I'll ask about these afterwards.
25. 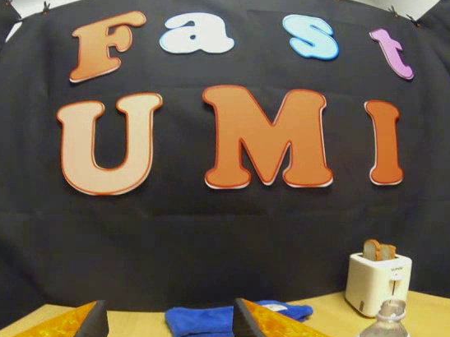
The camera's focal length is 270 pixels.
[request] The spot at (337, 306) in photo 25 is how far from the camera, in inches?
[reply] 23.1 inches
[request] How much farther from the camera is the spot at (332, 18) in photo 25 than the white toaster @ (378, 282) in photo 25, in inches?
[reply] 13.0 inches
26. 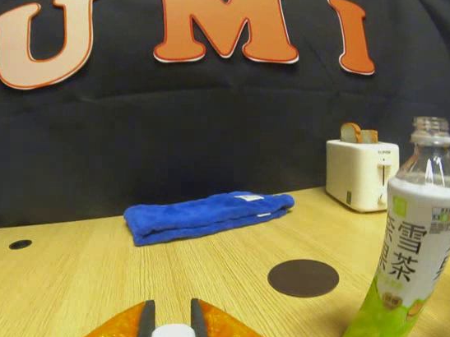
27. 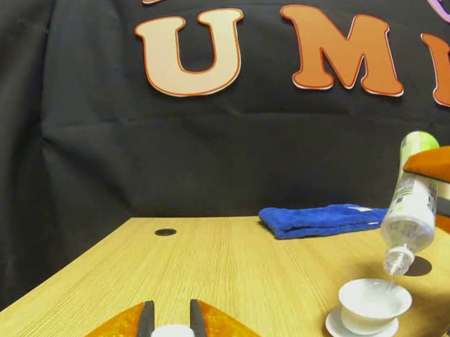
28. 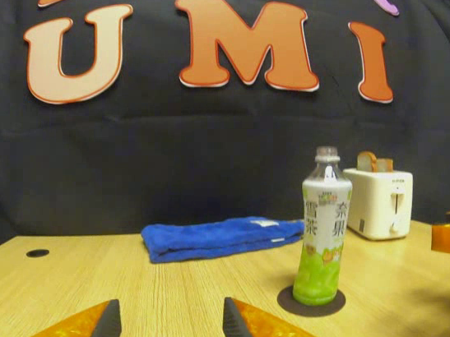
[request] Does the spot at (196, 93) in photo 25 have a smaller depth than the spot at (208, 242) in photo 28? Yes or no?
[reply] No
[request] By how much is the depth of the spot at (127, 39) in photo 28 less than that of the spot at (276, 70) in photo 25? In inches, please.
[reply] 7.2 inches
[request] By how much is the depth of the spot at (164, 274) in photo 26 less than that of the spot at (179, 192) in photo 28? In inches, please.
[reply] 10.8 inches
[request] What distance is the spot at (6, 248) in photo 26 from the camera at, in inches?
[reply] 15.2 inches
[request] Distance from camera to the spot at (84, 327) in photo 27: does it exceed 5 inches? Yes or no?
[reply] Yes
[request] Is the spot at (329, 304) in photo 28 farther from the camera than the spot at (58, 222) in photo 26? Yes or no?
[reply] No
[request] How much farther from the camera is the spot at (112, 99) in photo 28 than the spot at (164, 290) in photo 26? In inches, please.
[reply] 10.3 inches
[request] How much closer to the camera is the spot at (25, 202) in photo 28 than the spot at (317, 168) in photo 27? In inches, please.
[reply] 6.8 inches
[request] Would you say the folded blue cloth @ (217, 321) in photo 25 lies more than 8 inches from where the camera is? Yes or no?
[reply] Yes
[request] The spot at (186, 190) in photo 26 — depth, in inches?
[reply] 24.4 inches
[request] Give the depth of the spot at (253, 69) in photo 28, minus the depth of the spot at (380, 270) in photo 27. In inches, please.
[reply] 9.2 inches
